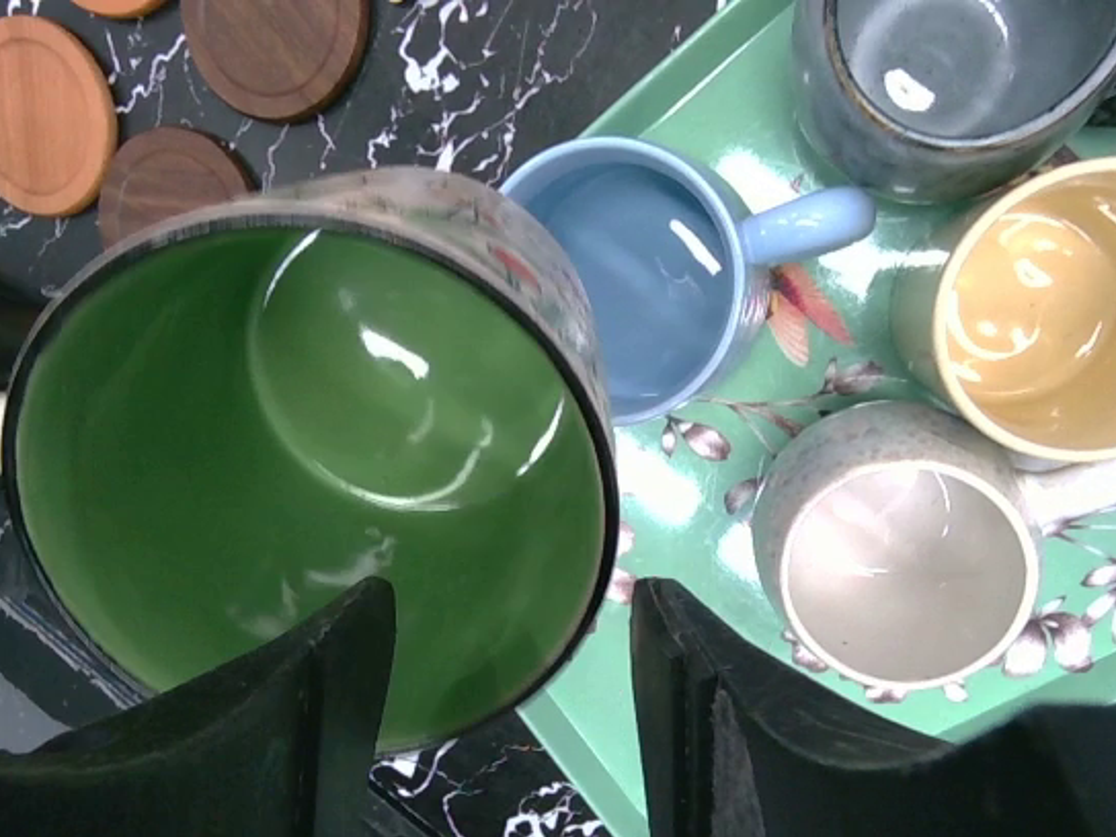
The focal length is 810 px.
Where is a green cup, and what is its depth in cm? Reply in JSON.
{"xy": [314, 388], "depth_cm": 20.4}
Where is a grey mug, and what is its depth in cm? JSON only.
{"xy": [934, 101], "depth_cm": 28.6}
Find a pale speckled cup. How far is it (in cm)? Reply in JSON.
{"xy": [897, 522], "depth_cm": 33.1}
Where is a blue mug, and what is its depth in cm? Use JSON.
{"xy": [673, 261], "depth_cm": 32.8}
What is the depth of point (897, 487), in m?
0.325
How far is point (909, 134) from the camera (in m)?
0.222
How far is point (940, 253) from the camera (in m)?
0.242
